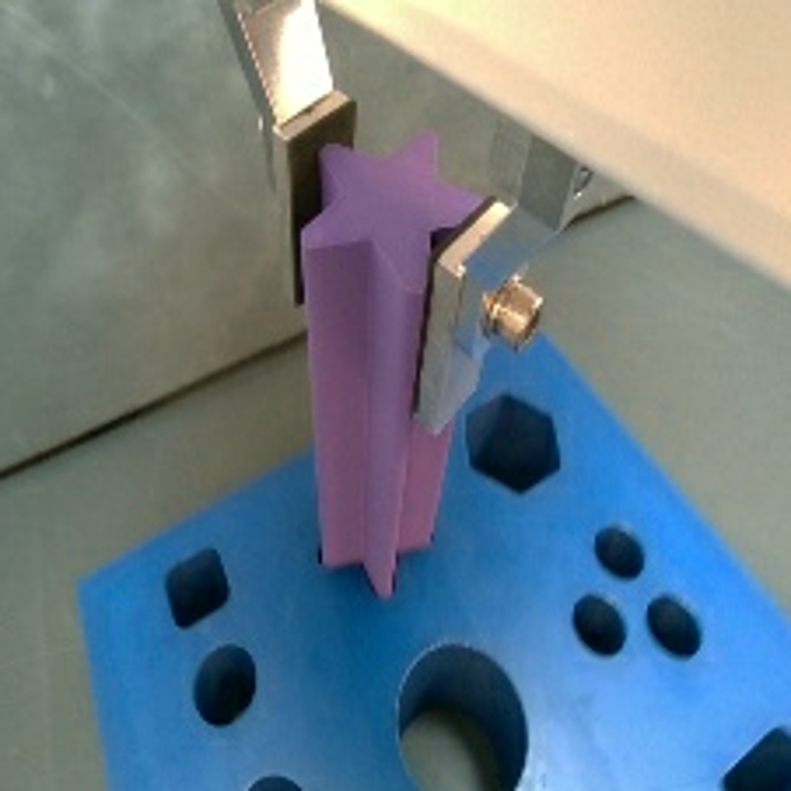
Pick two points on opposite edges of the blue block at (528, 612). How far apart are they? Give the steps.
Actual size ≈ 25.4 cm
Edge pixels: (85, 612), (782, 612)
Size in the image = 782 − 85 = 697 px
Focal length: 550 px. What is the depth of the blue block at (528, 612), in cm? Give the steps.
Depth = focal length × actual size / size in the image = 550 × 25.4 / 697 = 20.0 cm
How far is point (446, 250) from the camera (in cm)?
11.3
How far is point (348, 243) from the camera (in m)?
0.123
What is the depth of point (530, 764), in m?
0.173
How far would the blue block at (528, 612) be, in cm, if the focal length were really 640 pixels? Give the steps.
Depth = focal length × actual size / size in the image = 640 × 25.4 / 697 = 23.3 cm
